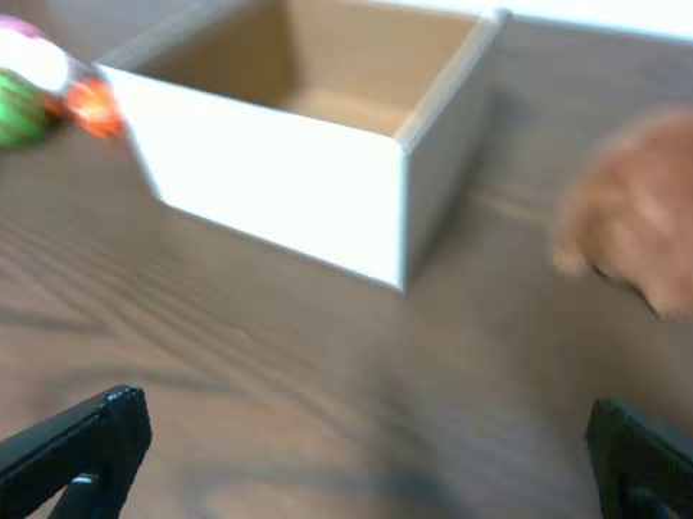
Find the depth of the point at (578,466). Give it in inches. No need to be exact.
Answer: Close to 8 inches.
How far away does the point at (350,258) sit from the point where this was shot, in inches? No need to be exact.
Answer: That's 11 inches.
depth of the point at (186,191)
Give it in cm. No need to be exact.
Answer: That's 32 centimetres.
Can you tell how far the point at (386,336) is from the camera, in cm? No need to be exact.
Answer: 26 centimetres from the camera.
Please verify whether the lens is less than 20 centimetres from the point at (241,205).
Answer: No.
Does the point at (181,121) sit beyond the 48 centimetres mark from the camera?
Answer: No.
